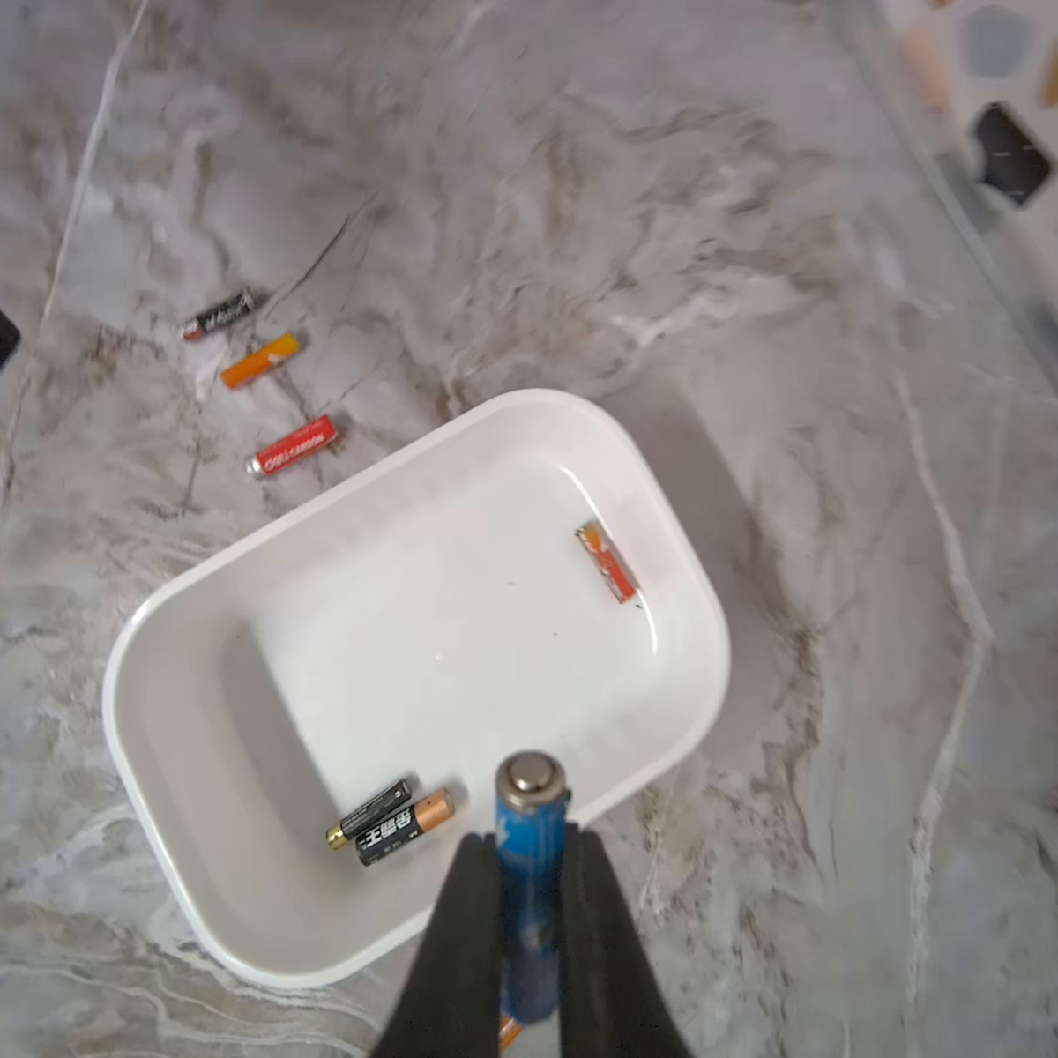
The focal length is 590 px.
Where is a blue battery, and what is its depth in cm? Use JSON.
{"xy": [530, 777], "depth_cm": 8.4}
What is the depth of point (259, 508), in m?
0.313
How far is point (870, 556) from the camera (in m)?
0.325
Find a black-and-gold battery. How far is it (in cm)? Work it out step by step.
Position in the image: (395, 795)
Edge pixels: (328, 842), (409, 786)
Size in the image = sqrt((409 - 328)**2 + (842 - 786)**2) = 98 px
True size ~ 4.7 cm
Depth = focal length * true size / size in the image = 590 * 4.7 / 98 = 28.3 cm
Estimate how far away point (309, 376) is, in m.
0.320
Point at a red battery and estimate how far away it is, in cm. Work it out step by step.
Position in the image: (301, 443)
Edge pixels: (247, 471), (333, 426)
Size in the image = sqrt((333 - 247)**2 + (471 - 426)**2) = 97 px
True size ~ 4.8 cm
Depth = focal length * true size / size in the image = 590 * 4.8 / 97 = 29.2 cm
